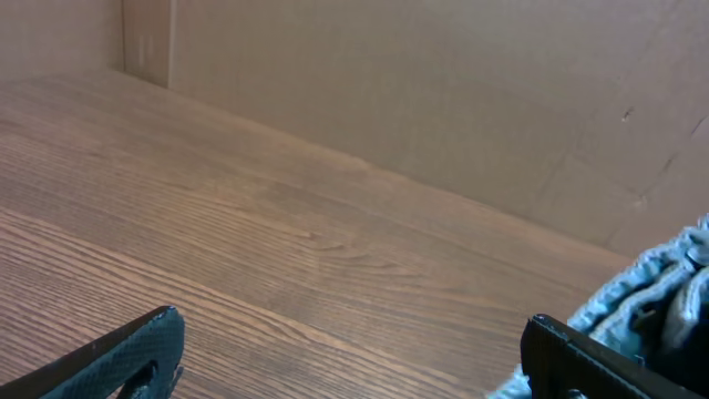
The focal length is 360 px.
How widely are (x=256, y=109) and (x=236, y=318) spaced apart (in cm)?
42.7

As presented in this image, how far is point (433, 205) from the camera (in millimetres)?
557

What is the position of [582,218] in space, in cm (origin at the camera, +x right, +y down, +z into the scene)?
(38.5, 3.0, 60.7)

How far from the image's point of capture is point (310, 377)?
26.1 cm

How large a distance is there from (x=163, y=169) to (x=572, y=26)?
569 mm

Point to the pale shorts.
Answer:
(654, 289)

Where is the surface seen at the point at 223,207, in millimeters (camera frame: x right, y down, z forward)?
(-147, 7, 398)

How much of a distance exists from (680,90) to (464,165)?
0.31 meters

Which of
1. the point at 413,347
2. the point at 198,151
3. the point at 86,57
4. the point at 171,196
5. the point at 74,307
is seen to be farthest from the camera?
the point at 86,57

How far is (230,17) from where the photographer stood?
0.56 metres

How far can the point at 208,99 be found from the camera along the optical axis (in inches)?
24.71

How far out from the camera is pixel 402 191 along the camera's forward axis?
56.7cm

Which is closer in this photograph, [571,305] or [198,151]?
[571,305]

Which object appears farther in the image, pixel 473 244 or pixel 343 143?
pixel 343 143

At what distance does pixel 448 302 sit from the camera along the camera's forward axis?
1.237 feet

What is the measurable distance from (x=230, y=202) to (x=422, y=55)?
35.0 cm

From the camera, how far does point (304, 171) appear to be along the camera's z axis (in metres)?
0.53

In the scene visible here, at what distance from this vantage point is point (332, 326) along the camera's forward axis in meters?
0.31
